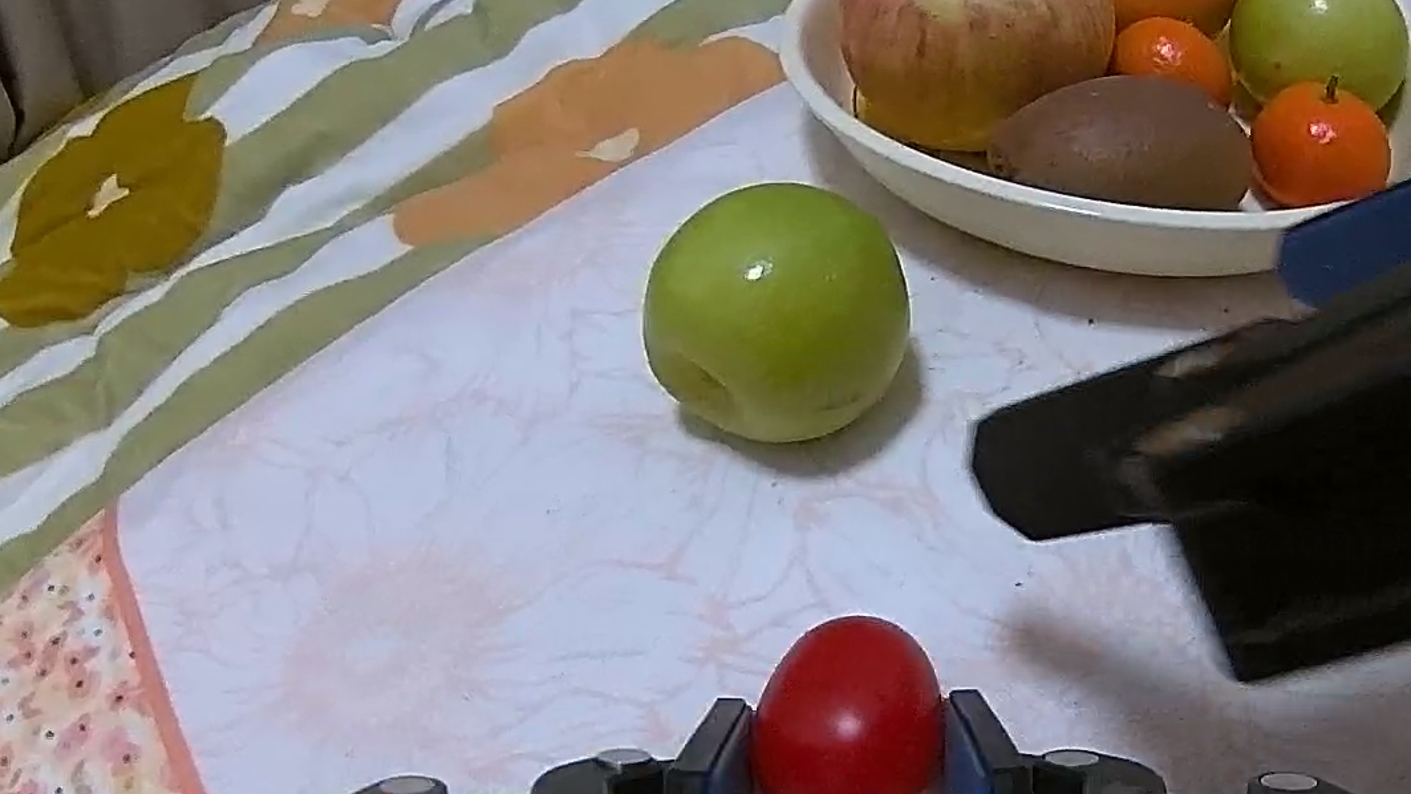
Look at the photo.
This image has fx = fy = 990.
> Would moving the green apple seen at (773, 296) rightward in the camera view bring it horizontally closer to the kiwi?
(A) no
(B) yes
(B) yes
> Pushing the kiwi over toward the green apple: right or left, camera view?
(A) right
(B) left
(B) left
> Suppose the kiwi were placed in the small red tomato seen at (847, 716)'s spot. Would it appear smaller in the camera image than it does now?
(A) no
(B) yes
(A) no
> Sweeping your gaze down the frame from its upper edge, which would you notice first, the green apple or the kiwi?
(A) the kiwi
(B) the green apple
(A) the kiwi
